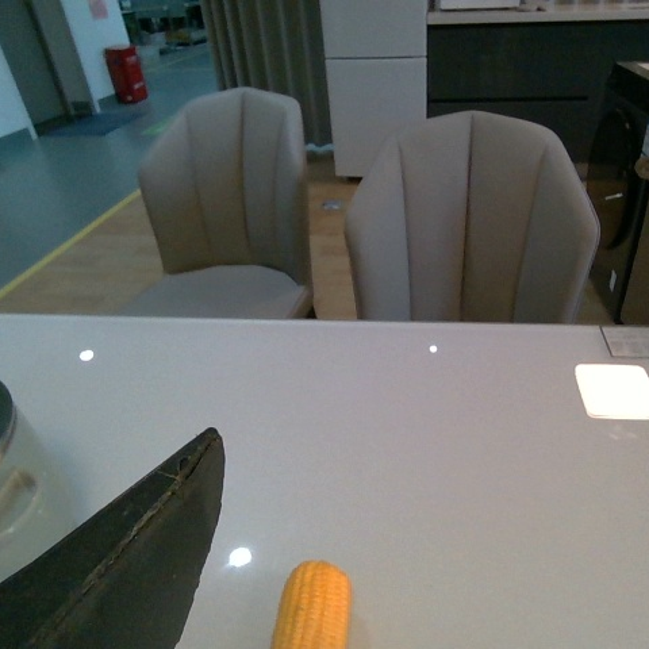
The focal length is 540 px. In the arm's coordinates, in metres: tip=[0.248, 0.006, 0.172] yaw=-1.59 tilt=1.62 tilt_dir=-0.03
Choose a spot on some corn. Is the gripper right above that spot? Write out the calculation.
Corn: pixel (314, 606)
Going straight down, the gripper lands: below the picture
Offset right in the picture: about -0.076 m
Offset up in the picture: about 0.165 m
Picture right, in the arm's axes = (cos(yaw), sin(yaw)) = (cos(-1.59), sin(-1.59)) = (-0.019, -1.000)
Picture up, in the arm's axes = (-sin(yaw), cos(yaw)) = (1.000, -0.019)
Move = offset right * picture right + offset up * picture up = -0.076 * (-0.019, -1.000) + 0.165 * (1.000, -0.019) = (0.166, 0.073) m
New position = tip + move = (0.248, 0.006) + (0.166, 0.073) = (0.414, 0.079) m
Distance to move = sqrt(0.166^2 + 0.073^2) = 0.181 m
Lined up (within 0.02 m)? 0.181 >= 0.02, so no
